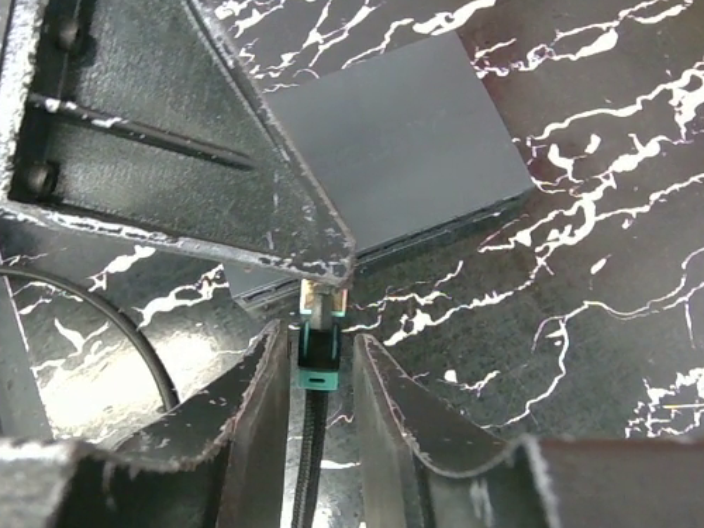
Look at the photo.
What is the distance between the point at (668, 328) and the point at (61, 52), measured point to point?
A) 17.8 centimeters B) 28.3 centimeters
B) 28.3 centimeters
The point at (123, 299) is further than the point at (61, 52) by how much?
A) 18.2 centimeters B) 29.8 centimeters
A) 18.2 centimeters
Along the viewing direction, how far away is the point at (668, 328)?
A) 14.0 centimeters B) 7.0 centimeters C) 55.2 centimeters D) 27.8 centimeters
D) 27.8 centimeters
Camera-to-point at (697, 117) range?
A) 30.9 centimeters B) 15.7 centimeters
A) 30.9 centimeters
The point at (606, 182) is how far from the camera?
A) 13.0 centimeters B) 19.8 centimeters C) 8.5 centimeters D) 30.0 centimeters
D) 30.0 centimeters
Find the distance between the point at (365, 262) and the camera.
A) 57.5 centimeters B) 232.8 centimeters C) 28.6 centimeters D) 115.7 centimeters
C) 28.6 centimeters
